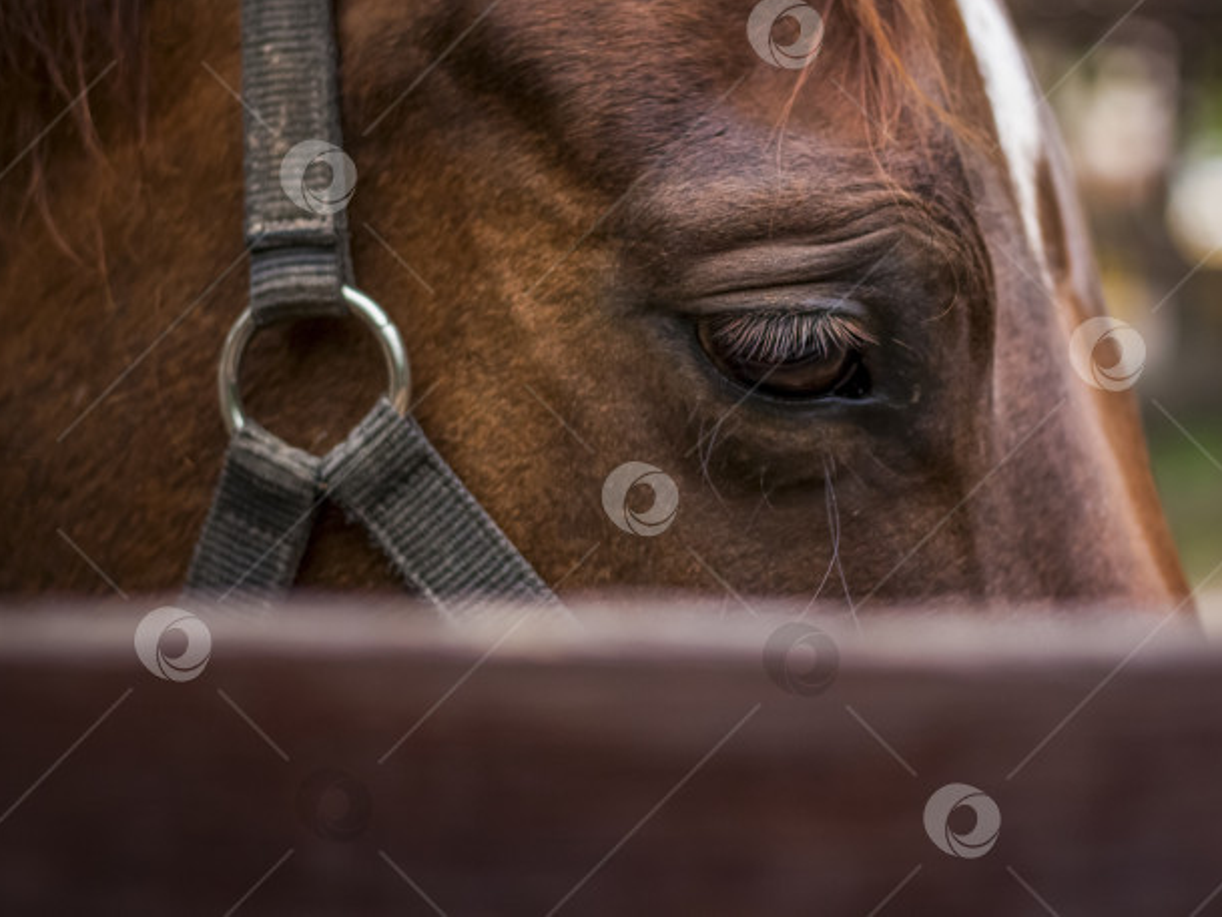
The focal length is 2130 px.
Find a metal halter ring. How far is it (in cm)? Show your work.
Pixel: (360, 312)
Endpoints: (219, 374), (404, 342)
Size in the image = √((404 - 219)² + (374 - 342)²) = 188 px
Physical size ≈ 5.0 cm
Distance = focal length · physical size / size in the image = 2130 · 5.0 / 188 = 56.6 cm
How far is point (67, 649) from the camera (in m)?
0.437
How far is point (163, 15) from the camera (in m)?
0.604
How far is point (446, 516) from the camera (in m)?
0.563
